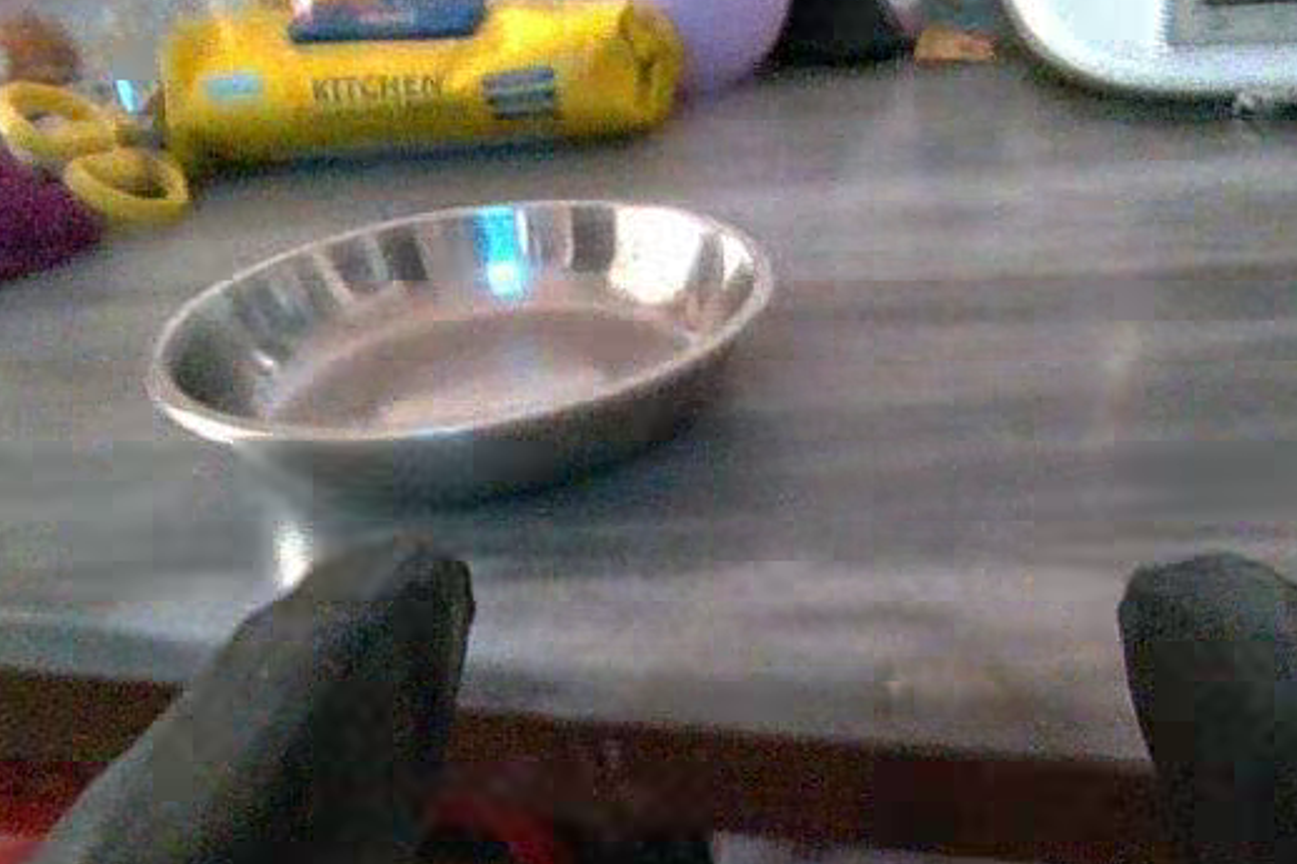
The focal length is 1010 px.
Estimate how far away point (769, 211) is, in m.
0.410
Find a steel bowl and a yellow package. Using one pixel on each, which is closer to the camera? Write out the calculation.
Steel bowl: at (466, 336), depth ≈ 29.5 cm
Yellow package: at (401, 73), depth ≈ 47.2 cm
Comparison: 29.5 < 47.2
Closer to the camera: steel bowl
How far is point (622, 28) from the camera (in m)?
0.472
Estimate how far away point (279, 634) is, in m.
0.075
